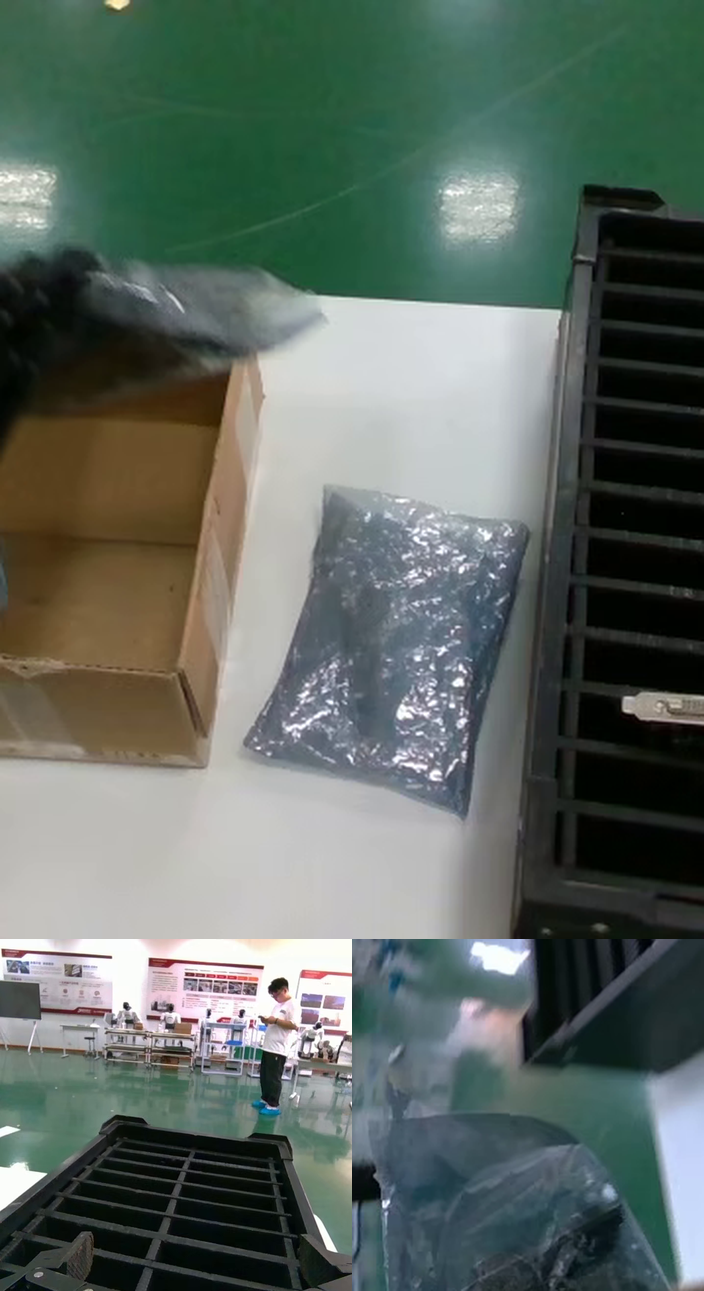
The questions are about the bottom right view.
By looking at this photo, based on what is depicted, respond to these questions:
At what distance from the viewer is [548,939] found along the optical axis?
684mm

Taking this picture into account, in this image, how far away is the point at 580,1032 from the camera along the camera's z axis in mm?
576

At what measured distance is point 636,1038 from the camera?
1.982 feet

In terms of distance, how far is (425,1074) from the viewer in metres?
4.458

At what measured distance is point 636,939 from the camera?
1.803 feet

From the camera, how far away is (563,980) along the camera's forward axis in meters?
0.658

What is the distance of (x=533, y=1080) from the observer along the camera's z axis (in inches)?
111.02

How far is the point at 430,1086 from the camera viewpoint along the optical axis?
14.117 ft

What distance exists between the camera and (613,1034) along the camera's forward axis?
1.937 ft
